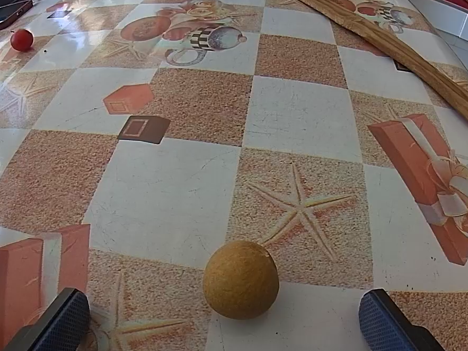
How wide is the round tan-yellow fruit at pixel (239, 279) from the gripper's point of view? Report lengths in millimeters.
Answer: 24
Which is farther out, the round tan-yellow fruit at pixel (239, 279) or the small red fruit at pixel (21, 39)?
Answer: small red fruit
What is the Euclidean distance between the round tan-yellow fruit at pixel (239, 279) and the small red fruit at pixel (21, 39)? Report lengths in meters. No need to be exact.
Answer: 0.28
